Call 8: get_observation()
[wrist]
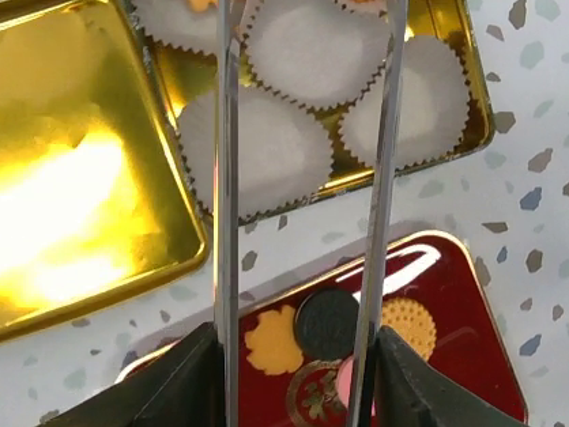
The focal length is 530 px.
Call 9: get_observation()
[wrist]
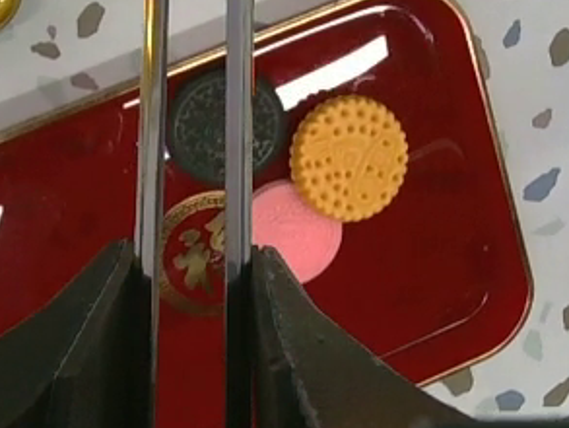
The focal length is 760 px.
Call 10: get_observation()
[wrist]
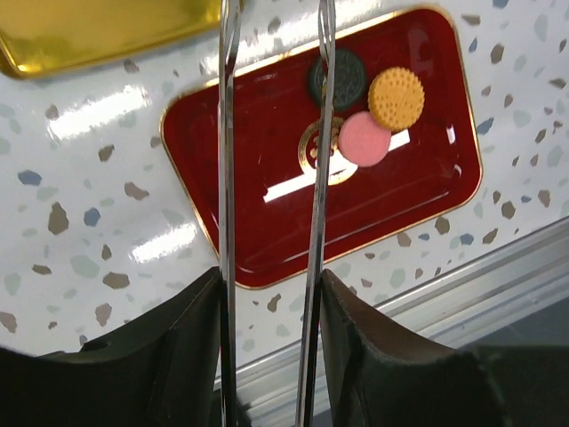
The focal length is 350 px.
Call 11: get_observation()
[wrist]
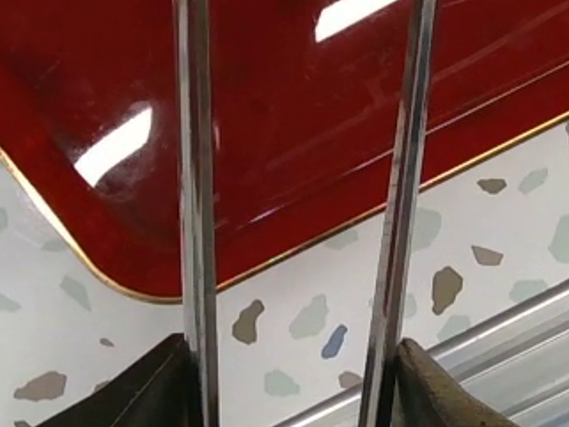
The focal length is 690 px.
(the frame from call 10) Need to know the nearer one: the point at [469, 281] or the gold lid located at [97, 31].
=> It's the gold lid located at [97, 31].
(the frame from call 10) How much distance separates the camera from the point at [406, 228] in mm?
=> About 315 mm from the camera.
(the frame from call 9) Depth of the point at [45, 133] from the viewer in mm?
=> Around 272 mm.
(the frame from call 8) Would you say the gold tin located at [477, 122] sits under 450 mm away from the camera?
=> Yes.
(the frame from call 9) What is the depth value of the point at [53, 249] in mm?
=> About 290 mm.
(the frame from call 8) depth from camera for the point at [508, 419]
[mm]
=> About 80 mm.
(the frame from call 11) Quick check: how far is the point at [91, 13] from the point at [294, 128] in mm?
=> ~68 mm
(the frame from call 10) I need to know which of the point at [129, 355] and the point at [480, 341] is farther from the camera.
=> The more distant is the point at [480, 341].
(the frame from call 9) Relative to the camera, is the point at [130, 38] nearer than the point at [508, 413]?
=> Yes.
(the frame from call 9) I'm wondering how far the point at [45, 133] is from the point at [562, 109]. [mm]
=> Roughly 214 mm.
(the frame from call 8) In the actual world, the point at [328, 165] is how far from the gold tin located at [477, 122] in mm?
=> roughly 89 mm
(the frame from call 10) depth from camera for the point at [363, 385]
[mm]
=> Somewhere near 63 mm.
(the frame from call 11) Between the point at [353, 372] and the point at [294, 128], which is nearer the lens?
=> The point at [294, 128] is nearer.
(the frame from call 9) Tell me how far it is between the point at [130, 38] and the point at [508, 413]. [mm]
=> approx 251 mm
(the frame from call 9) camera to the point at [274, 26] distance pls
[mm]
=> About 267 mm from the camera.
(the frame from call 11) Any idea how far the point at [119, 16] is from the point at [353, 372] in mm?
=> Close to 154 mm.
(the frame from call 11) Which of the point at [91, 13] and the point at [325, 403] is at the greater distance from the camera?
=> I think the point at [325, 403].
